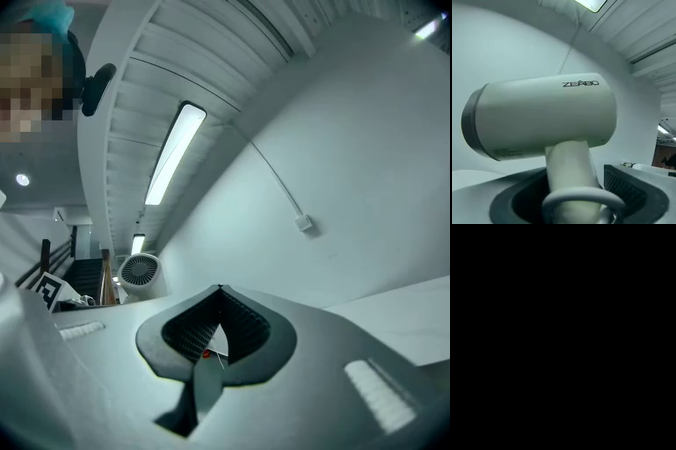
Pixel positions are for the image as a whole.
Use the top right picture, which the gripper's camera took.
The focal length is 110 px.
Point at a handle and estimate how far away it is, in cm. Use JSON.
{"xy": [571, 179], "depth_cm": 7.6}
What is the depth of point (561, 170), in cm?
8.1
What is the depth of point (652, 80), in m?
1.57
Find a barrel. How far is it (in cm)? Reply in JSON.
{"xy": [539, 117], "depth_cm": 9.0}
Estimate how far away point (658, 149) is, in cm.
374.4
